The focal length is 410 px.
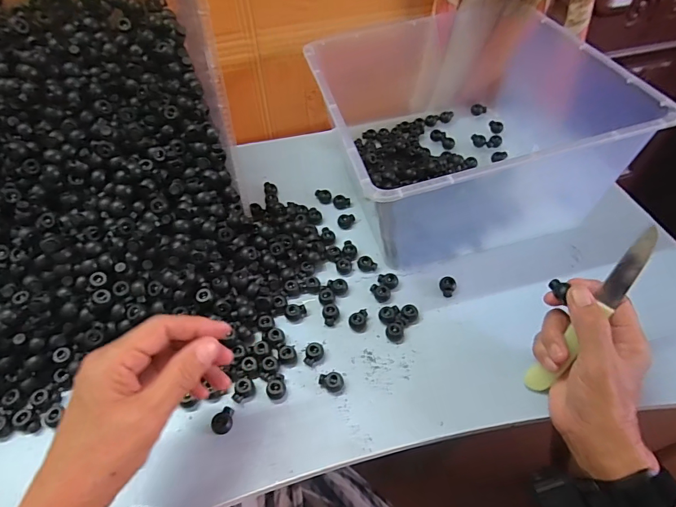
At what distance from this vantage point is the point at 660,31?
3.132ft

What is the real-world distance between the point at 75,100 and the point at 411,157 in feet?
1.29

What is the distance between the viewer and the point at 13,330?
38.4cm

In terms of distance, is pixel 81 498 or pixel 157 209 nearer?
pixel 81 498

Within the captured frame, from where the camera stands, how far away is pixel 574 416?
0.33 m

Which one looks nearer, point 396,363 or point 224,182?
point 396,363

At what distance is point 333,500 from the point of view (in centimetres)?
49.3

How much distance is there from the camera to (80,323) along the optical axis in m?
0.39

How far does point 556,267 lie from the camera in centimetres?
46.9

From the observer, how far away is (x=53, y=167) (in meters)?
0.39

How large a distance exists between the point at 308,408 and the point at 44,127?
371 millimetres

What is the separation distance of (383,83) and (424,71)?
64 mm

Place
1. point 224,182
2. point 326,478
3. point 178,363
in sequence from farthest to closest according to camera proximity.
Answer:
point 326,478
point 224,182
point 178,363

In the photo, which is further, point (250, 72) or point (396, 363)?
point (250, 72)

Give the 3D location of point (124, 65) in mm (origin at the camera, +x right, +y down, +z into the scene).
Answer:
(-226, -199, 439)

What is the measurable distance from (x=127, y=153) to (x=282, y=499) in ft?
1.26

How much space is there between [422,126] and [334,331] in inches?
14.27

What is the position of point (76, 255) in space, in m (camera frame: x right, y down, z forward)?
(-0.247, 0.002, 0.392)

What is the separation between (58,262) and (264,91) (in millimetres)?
354

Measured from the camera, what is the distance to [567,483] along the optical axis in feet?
1.05

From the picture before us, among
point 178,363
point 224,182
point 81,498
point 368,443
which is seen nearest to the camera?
point 81,498

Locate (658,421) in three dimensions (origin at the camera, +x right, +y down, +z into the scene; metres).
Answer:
(0.890, 0.467, 1.152)

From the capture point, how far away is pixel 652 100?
394 mm
